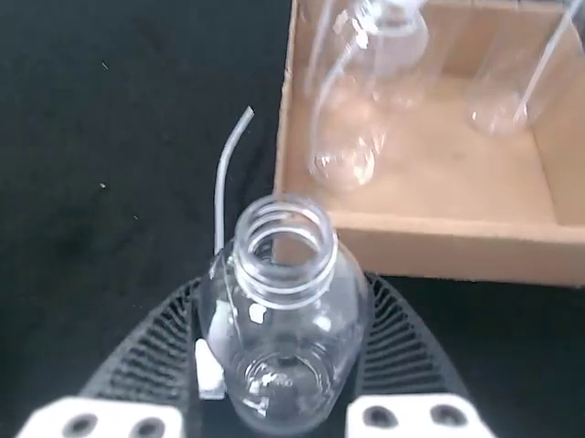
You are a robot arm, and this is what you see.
depth of the spot at (34,361) - 17.8 cm
the spot at (150,351) or the spot at (199,26) nearer camera - the spot at (150,351)
estimated 3D distance, the spot at (223,339) to the spot at (150,351) - 1.9 cm
camera depth of the spot at (34,167) - 21.7 cm
